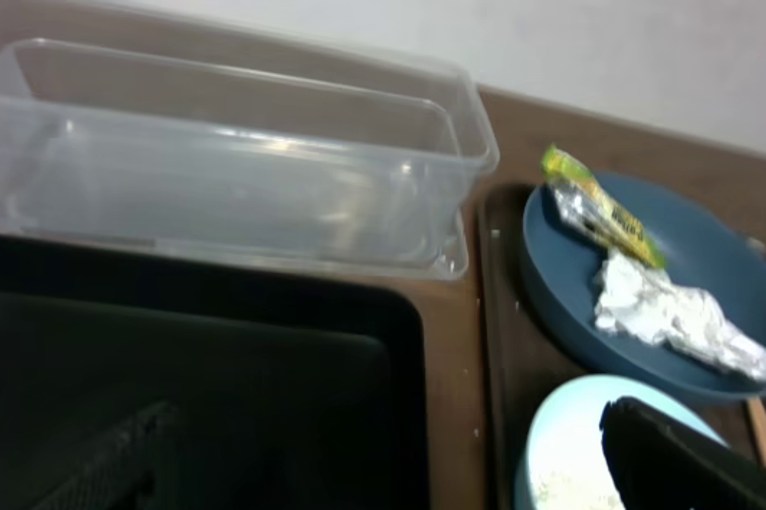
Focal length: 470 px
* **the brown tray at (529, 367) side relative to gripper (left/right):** right
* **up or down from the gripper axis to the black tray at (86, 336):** down
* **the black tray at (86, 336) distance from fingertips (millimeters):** 233
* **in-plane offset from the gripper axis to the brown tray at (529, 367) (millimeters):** right: 90, down: 125
